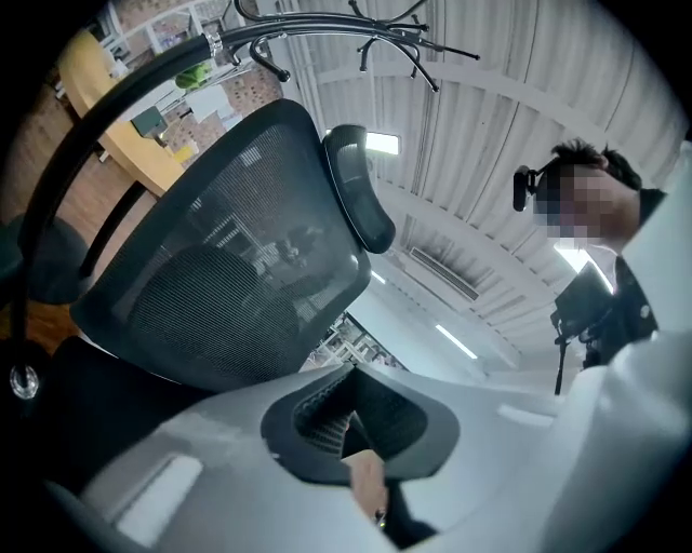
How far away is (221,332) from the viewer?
0.226 metres

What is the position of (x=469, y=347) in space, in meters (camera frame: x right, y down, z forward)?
(2.689, 1.524, 3.052)

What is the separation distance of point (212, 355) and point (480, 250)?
242.1 centimetres

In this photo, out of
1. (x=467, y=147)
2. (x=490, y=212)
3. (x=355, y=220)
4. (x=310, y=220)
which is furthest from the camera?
(x=490, y=212)

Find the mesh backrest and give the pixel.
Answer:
(227,259)

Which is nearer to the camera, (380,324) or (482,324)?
(482,324)

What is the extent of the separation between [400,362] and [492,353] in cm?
205.9

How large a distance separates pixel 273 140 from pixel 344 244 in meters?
0.269

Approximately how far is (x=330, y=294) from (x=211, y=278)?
26.5 centimetres

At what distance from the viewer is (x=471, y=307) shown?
8.578 feet

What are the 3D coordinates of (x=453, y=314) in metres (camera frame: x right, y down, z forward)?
(2.065, 0.703, 2.924)

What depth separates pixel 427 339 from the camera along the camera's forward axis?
3.717 metres

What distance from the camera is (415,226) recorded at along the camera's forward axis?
2.472 m

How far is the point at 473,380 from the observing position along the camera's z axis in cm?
320.2

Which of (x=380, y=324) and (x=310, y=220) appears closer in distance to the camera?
(x=310, y=220)

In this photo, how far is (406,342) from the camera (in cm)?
375.9

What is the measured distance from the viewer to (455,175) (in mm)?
1489

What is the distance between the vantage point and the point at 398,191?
2.180 meters
